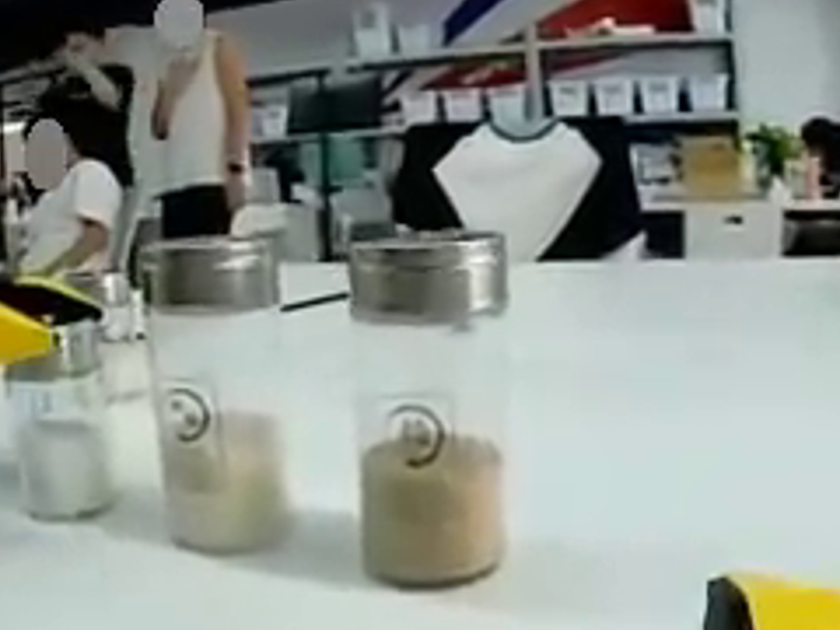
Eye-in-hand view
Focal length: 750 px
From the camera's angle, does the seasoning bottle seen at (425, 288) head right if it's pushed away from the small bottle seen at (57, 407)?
Yes.

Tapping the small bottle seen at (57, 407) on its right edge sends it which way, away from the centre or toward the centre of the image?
Away from the centre.

